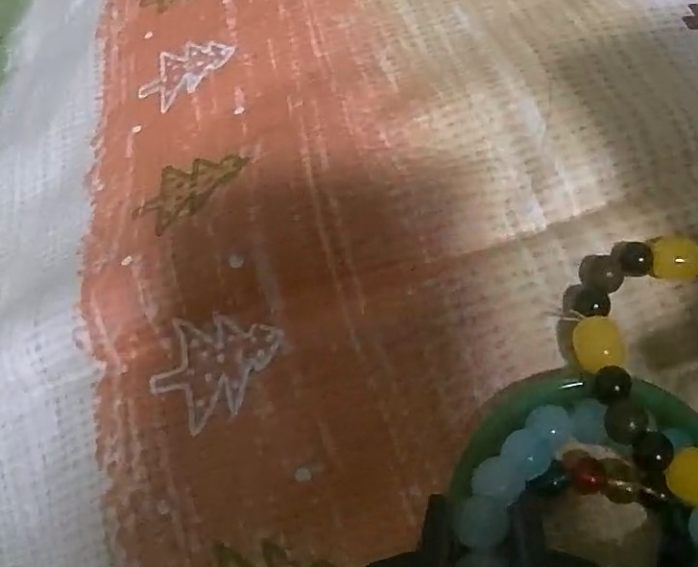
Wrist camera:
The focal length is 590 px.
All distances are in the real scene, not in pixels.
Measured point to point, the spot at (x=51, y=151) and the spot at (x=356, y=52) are 13.1 centimeters apart.
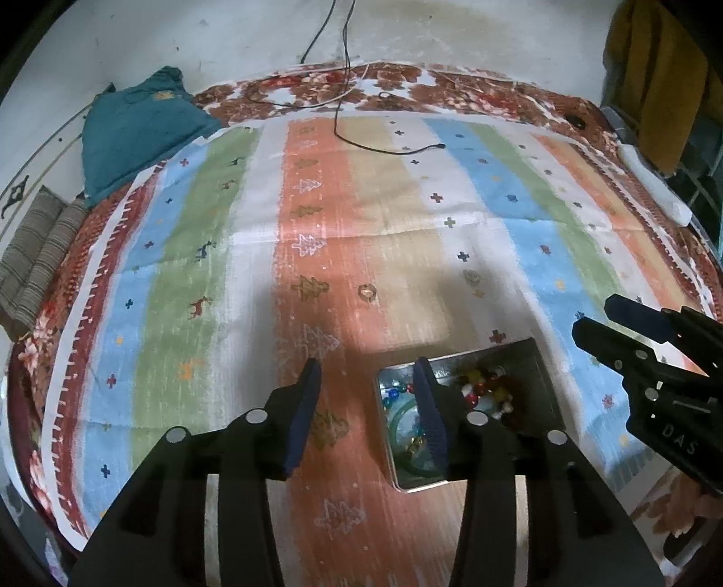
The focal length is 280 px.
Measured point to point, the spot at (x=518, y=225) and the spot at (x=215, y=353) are 43.0 centimeters apart.
